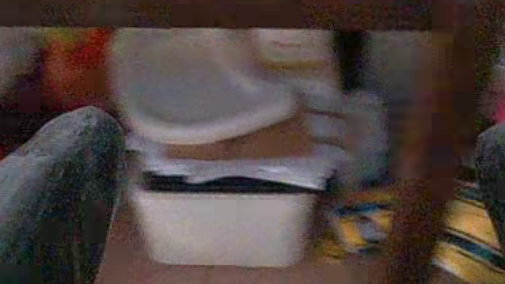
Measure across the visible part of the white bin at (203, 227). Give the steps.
True size ≈ 29.1 cm
Edge pixels: (138, 224), (306, 232)
Apparent size = sqrt((306 - 138)^2 + (232 - 224)^2) = 168 px
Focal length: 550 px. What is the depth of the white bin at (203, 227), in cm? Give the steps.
Distance = focal length * true size / apparent size = 550 * 29.1 / 168 = 95.3 cm
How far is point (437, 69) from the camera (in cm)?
51.5
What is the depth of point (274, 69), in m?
1.014
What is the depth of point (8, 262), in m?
0.063
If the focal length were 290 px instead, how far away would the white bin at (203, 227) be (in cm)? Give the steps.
Distance = focal length * true size / apparent size = 290 * 29.1 / 168 = 50.2 cm
